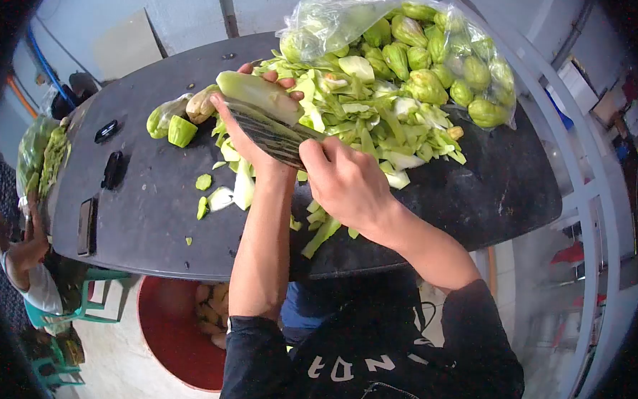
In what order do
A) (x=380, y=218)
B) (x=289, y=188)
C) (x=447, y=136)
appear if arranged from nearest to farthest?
1. (x=380, y=218)
2. (x=289, y=188)
3. (x=447, y=136)

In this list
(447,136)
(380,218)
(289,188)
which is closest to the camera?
(380,218)

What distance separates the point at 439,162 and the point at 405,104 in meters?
0.144

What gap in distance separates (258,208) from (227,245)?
0.484 feet

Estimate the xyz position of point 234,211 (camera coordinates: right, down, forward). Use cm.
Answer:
(-15.0, 2.2, 36.9)

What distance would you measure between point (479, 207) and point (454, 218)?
8.0cm

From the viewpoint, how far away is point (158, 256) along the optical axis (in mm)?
336

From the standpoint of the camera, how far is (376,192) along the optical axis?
22.3 centimetres

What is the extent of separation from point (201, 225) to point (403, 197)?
14.79 inches

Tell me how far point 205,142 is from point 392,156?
394mm

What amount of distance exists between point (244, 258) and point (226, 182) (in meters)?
0.177

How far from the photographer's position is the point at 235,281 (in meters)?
0.271

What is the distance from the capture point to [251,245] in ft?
0.844

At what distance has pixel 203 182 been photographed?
1.233 ft

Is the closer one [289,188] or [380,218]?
[380,218]

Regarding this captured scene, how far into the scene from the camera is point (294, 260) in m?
0.357

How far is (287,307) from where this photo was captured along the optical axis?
0.448 meters

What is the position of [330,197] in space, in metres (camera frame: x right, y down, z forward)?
(0.010, -0.002, 0.208)

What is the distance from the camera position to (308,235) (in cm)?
35.8

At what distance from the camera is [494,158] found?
423 mm

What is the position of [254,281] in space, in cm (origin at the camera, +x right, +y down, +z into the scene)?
(-8.4, 10.6, 26.3)

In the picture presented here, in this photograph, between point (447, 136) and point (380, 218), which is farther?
point (447, 136)
